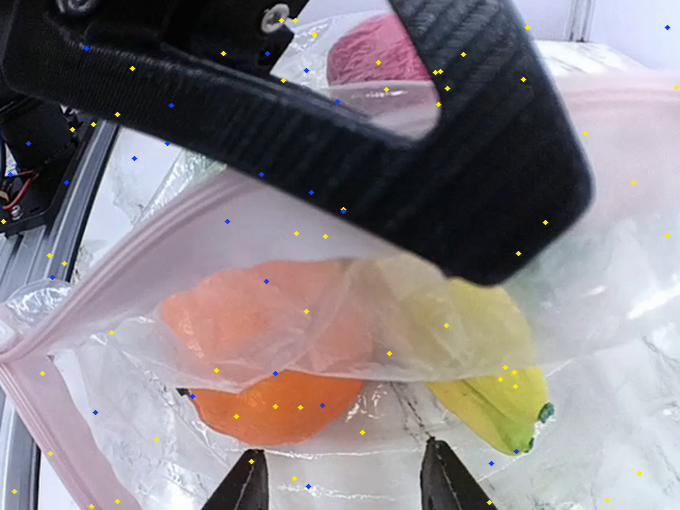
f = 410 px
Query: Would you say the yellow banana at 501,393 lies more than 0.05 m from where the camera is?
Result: Yes
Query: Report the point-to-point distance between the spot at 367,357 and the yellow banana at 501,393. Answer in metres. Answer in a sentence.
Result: The distance of the spot at 367,357 from the yellow banana at 501,393 is about 0.044 m.
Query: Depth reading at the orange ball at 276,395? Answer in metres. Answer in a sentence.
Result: In camera coordinates, the orange ball at 276,395 has a depth of 0.113 m.
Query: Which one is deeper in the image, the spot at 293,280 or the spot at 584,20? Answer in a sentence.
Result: Between the spot at 584,20 and the spot at 293,280, the object deeper in the scene is the spot at 584,20.
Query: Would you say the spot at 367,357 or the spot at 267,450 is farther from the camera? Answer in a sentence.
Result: Between the spot at 267,450 and the spot at 367,357, the one that lies farther from the camera is the spot at 267,450.
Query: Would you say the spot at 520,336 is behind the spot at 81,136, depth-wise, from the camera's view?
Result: No
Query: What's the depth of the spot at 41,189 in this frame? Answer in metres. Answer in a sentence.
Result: From the lens, the spot at 41,189 is about 0.274 m away.
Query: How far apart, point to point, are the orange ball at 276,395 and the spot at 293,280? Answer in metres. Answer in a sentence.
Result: distance from the orange ball at 276,395 to the spot at 293,280 is roughly 0.034 m
